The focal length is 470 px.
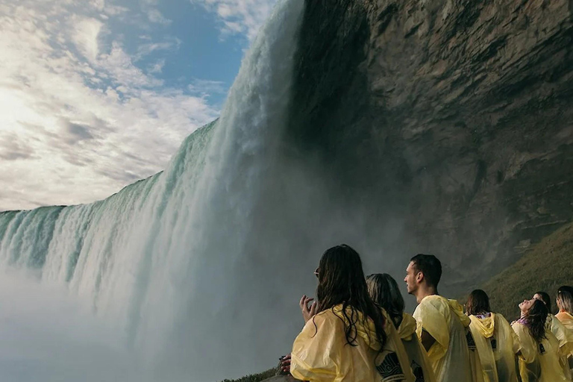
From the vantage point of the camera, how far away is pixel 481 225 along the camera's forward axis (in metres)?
16.9

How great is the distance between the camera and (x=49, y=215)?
4091 cm

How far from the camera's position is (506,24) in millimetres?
13961

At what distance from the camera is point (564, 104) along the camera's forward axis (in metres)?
14.6

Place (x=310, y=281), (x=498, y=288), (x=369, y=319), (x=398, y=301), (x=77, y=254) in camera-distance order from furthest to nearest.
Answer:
1. (x=77, y=254)
2. (x=310, y=281)
3. (x=498, y=288)
4. (x=398, y=301)
5. (x=369, y=319)

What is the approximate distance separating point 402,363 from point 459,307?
112 centimetres

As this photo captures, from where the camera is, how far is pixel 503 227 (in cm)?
1628

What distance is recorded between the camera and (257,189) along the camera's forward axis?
18406 millimetres

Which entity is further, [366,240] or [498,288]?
[366,240]

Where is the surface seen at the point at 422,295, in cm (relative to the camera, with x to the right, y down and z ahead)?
(90, 69, 313)

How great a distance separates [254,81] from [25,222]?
1320 inches

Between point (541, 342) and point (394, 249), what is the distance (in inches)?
590

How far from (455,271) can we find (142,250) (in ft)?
42.1

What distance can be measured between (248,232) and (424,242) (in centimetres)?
690

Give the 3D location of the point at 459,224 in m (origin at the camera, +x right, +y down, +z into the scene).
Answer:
(6.38, 1.23, 17.52)

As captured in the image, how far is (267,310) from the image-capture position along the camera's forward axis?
18.9 meters

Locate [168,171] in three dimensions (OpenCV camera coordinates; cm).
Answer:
(-543, -91, 2177)

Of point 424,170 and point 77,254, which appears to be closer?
point 424,170

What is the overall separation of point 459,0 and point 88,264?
24531mm

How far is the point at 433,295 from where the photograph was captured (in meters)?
3.05

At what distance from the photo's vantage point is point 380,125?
18.7 m

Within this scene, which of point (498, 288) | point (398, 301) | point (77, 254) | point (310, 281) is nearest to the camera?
point (398, 301)

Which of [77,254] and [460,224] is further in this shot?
[77,254]
